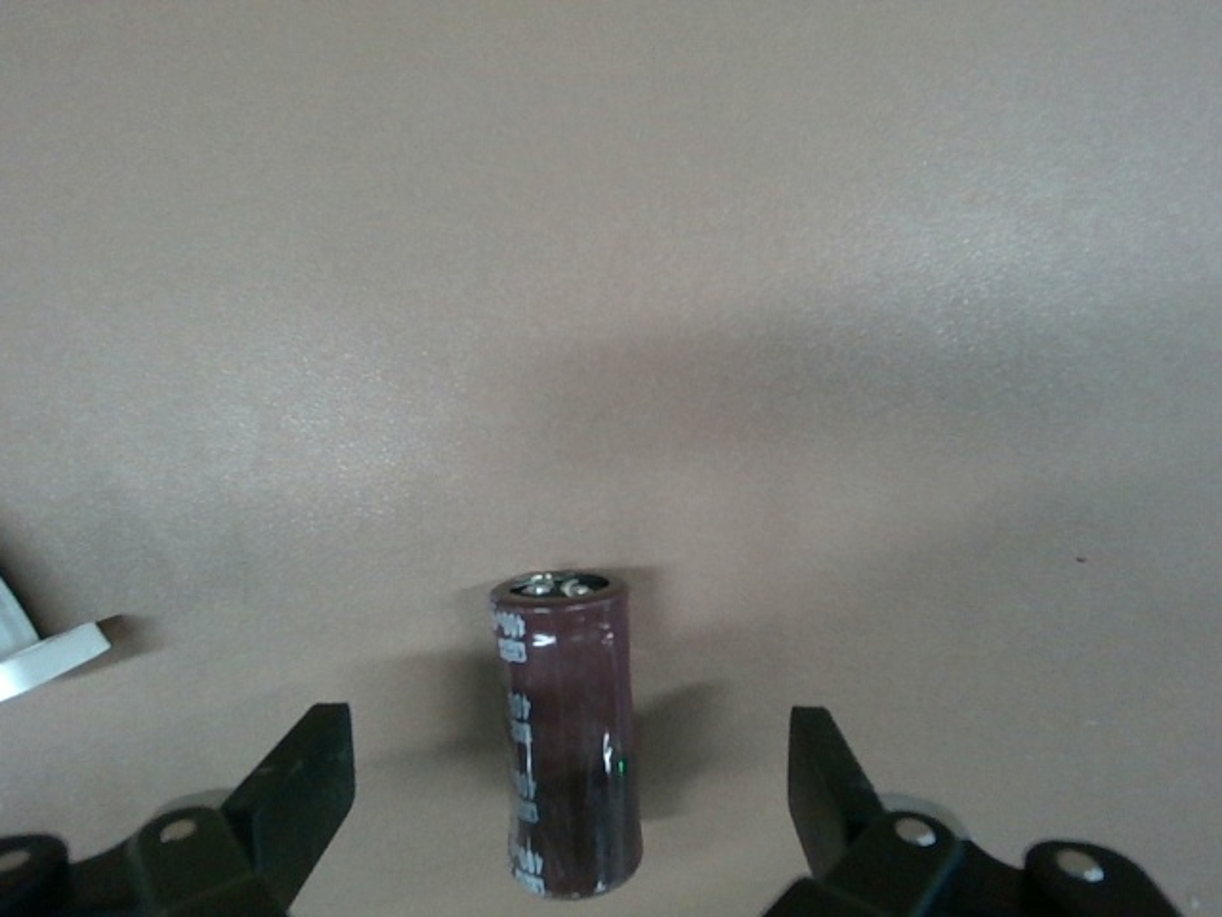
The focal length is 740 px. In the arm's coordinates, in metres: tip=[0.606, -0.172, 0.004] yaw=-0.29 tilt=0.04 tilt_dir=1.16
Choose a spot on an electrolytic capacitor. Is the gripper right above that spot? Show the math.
Electrolytic capacitor: pixel (566, 738)
Going straight down, the gripper lands at: (570, 746)
Gap right in the picture: about 0.000 m
Gap up in the picture: about 0.009 m
Picture right, in the arm's axes = (cos(yaw), sin(yaw)) = (cos(-0.29), sin(-0.29)) = (0.958, -0.286)
Picture up, in the arm's axes = (-sin(yaw), cos(yaw)) = (0.286, 0.958)
Move = gap right * picture right + gap up * picture up = 0.000 * (0.958, -0.286) + 0.009 * (0.286, 0.958) = (0.003, 0.009) m
New position = tip + move = (0.606, -0.172) + (0.003, 0.009) = (0.609, -0.163) m
Length of the move = sqrt(0.003^2 + 0.009^2) = 0.009 m
Lined up (within 0.02 m)? 0.009 < 0.02, so yes
